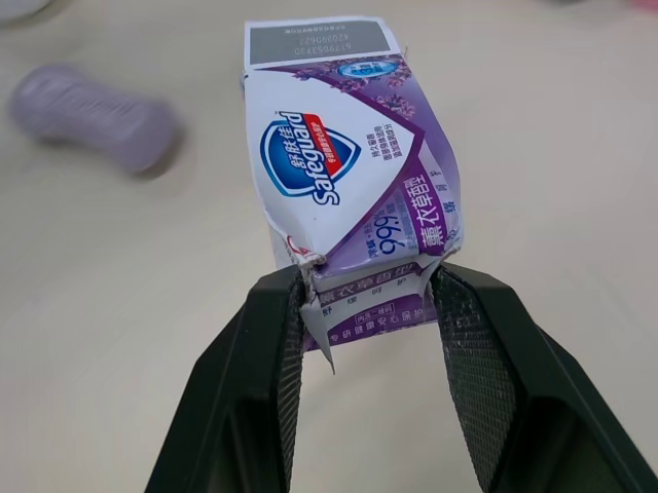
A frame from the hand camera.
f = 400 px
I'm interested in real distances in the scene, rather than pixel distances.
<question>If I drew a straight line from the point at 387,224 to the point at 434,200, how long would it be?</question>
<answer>1.3 centimeters.</answer>
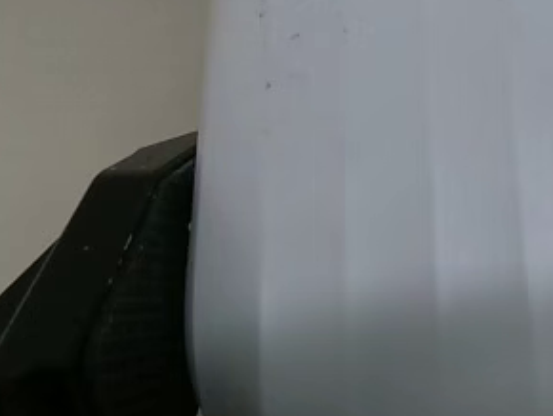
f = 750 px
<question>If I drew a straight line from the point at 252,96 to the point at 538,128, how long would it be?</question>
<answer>2.8 centimeters.</answer>
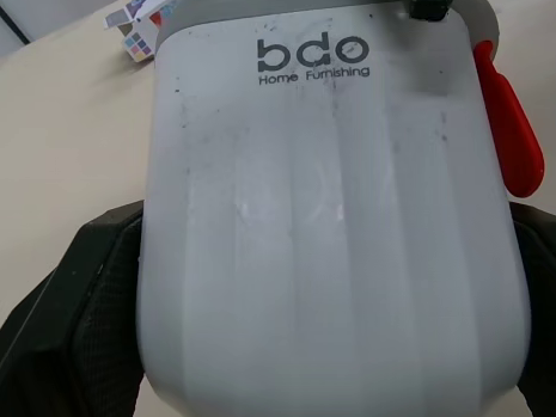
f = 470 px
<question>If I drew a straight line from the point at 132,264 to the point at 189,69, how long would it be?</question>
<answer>3.5 centimeters.</answer>
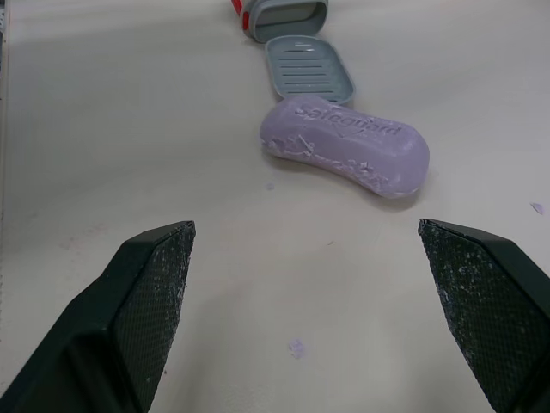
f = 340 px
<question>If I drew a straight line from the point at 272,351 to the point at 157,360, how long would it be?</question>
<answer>5.6 centimeters.</answer>
